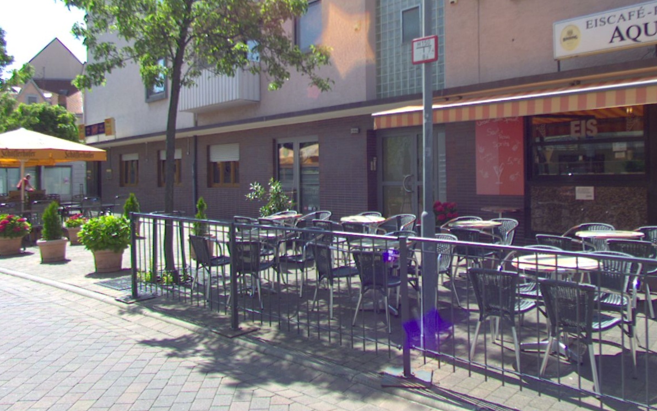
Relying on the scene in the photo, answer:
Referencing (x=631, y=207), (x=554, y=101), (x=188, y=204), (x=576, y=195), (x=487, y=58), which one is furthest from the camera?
(x=188, y=204)

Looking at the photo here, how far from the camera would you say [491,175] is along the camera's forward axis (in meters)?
10.3

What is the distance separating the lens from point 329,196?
13772 mm

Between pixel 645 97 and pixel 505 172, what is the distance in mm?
3773

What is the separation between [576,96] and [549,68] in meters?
2.57

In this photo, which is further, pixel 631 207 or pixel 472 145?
pixel 472 145

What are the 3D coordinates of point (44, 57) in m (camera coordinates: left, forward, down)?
(28.83, 55.94, -14.70)

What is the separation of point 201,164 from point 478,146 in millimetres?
10775

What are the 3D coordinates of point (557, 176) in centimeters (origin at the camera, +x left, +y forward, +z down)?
(-393, 929, -48)

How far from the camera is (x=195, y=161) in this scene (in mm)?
18696

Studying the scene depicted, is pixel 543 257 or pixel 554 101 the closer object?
pixel 554 101

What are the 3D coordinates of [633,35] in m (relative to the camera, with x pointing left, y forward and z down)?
(-4.43, 7.69, -2.39)

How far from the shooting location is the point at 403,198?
13.6 m

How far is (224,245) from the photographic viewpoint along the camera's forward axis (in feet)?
36.5

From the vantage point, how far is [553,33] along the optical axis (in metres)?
9.23

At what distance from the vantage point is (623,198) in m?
8.60

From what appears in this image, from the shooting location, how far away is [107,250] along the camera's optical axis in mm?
8508

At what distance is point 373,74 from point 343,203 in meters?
3.08

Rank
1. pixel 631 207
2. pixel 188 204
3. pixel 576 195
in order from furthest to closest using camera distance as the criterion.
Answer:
pixel 188 204, pixel 576 195, pixel 631 207

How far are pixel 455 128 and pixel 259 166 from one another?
6.79 meters

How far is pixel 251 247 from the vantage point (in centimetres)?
1068

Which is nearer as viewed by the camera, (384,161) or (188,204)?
(384,161)

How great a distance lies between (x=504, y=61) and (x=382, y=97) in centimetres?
253
